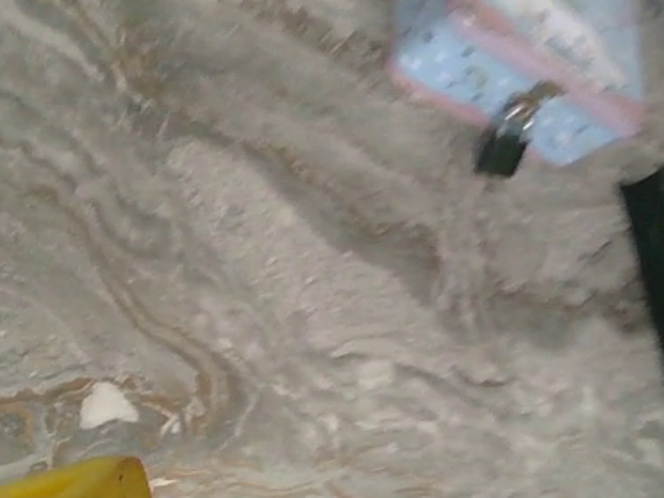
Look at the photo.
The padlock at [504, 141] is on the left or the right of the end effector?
Right
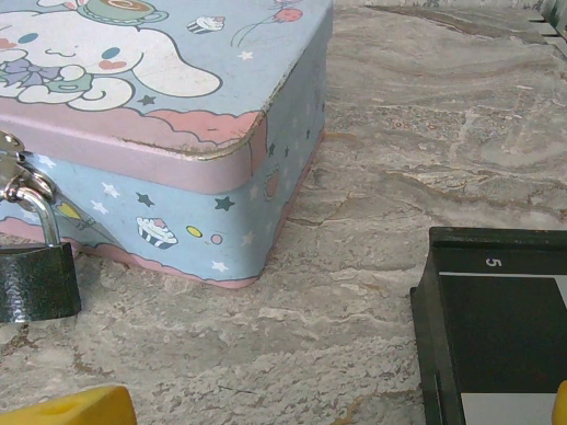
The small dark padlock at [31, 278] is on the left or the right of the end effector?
Left
